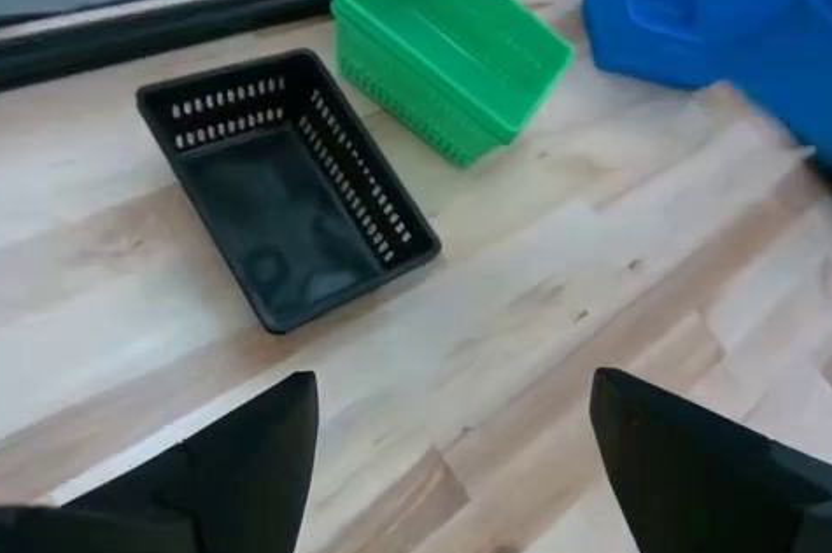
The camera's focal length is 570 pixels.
the black basket at pixel column 310, row 214 lateral position vs fingertips	left: 7.1 centimetres
vertical end effector jog to the bright green basket at pixel column 454, row 56 in wrist frame	up: 8.4 centimetres
approach-axis distance from the gripper tips to the black basket at pixel column 310, row 214	27.1 centimetres
